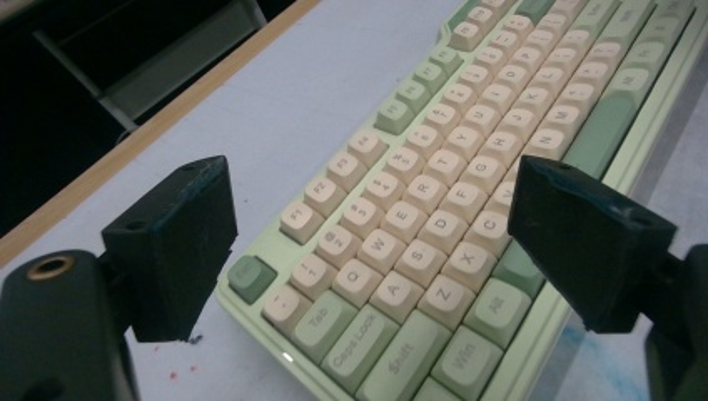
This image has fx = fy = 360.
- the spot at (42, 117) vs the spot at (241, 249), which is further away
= spot at (42, 117)
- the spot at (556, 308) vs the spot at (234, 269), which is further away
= spot at (234, 269)
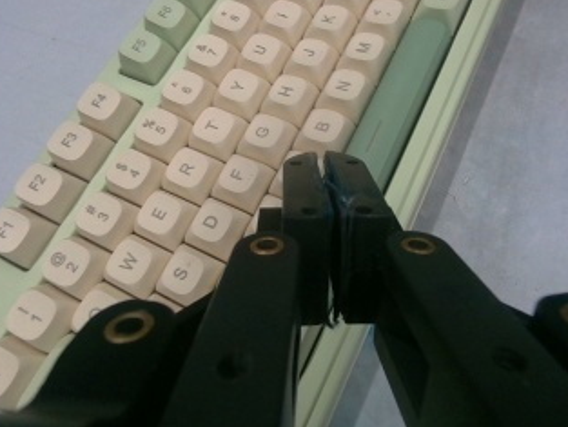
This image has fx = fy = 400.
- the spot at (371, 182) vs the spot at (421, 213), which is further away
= spot at (421, 213)
